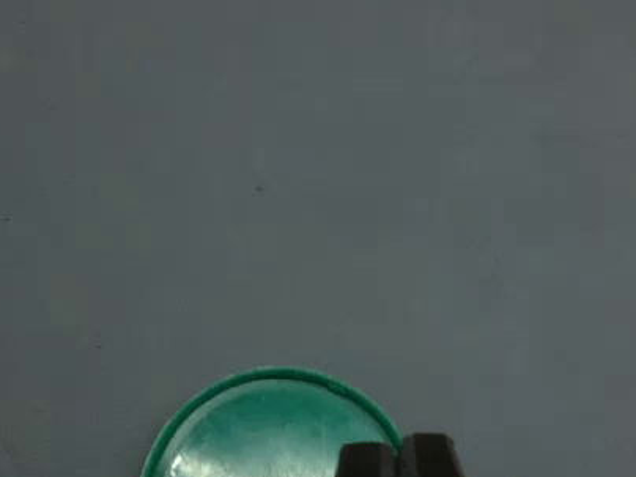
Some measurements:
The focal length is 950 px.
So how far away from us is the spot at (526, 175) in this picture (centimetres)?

35.3 cm

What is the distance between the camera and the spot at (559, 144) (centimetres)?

36.0 cm

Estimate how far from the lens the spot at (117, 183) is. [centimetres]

34.3 cm

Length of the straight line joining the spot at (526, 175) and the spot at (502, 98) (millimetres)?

34 mm

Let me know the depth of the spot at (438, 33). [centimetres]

37.8 cm

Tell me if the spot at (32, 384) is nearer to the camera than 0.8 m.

yes

